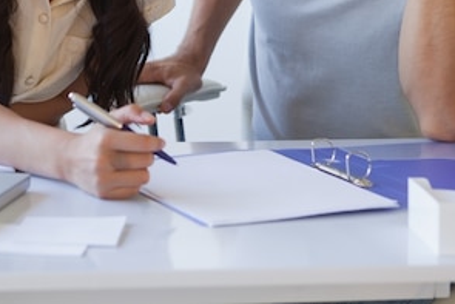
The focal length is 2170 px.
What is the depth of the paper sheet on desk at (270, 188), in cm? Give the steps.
Edge pixels: (142, 188), (396, 206)
Actual size ~ 24.5 cm
Apparent size = sqrt((396 - 142)**2 + (206 - 188)**2) = 255 px
Distance = focal length * actual size / apparent size = 2170 * 24.5 / 255 = 208.5 cm
